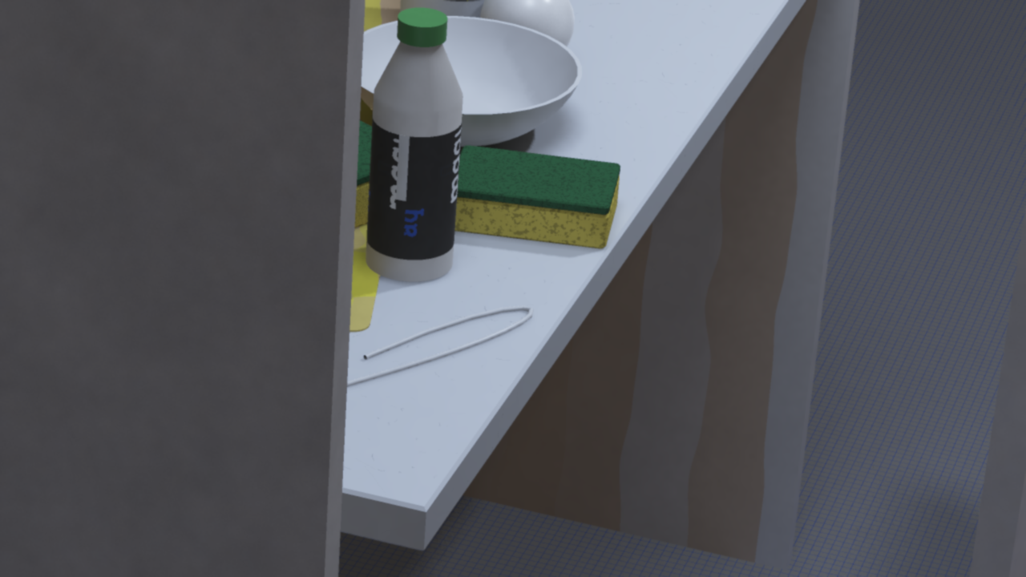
Q: need distance the bottle at (x=414, y=155) to the sponge at (x=536, y=196)
A: 12 cm
Q: Need depth of the bottle at (x=414, y=155) from the camera.
A: 200 cm
Q: Checking: how far is the surface at (x=603, y=245) from my camera right now?
A: 210 cm
